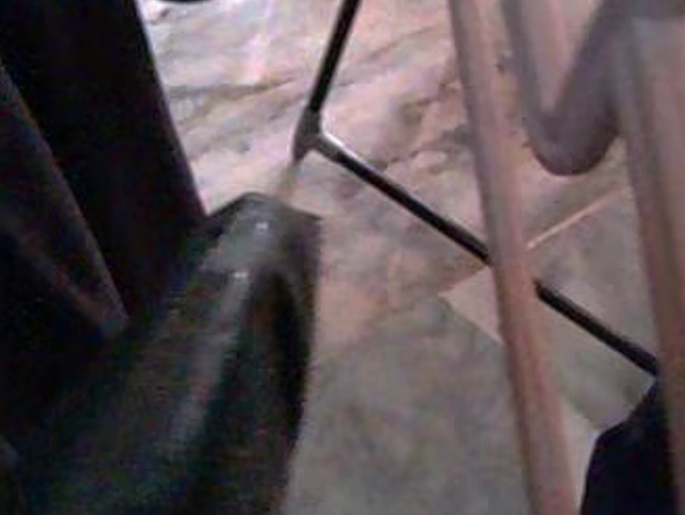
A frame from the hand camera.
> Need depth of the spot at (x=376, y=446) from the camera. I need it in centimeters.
82.6 cm
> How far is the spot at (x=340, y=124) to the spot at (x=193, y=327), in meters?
0.910 m
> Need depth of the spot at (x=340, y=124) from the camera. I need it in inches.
38.1 in
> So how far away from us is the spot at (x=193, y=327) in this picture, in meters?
0.071 m
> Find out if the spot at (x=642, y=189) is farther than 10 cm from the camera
Nope
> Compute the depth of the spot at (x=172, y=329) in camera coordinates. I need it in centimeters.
7.1 cm
